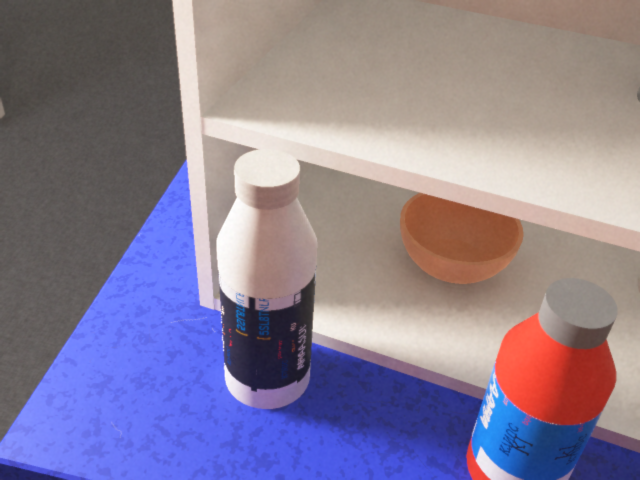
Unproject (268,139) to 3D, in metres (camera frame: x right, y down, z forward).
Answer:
(-0.026, -0.051, 0.365)

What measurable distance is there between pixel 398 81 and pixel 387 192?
15.3cm

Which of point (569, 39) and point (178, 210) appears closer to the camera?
point (569, 39)

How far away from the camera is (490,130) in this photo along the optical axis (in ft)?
1.23

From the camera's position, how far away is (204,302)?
0.47m

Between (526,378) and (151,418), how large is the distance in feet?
0.68

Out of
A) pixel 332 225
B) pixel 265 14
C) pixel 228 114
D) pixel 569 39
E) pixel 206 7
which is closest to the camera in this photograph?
pixel 206 7

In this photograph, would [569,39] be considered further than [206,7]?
Yes

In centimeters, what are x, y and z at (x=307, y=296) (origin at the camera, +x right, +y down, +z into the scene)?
(-0.6, 2.9, 36.6)

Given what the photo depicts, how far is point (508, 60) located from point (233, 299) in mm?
225

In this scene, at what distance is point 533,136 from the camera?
37.3 centimetres

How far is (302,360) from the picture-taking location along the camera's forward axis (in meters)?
0.40

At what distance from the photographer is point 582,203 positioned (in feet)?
1.09

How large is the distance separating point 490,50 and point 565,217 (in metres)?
0.16

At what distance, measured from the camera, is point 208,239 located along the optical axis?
42.7 centimetres

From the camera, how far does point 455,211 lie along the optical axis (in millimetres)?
509

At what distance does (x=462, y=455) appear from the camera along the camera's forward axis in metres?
0.39
